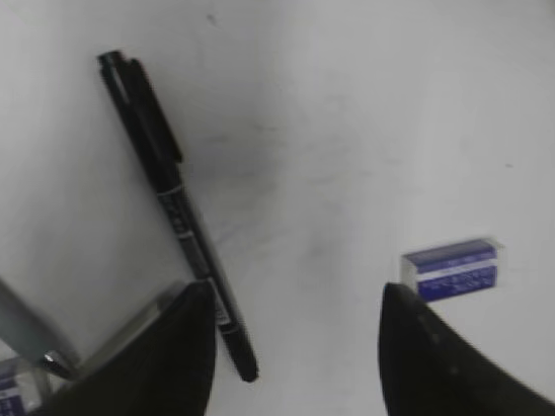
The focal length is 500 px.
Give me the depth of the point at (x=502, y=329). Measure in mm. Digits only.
259

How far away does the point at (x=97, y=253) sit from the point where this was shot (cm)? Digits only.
18.4

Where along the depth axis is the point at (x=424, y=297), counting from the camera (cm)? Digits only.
22.5

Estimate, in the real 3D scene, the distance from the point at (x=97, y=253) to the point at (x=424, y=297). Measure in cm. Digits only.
14.0

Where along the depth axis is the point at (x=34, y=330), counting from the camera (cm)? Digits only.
17.9

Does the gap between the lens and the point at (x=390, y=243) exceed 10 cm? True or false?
True

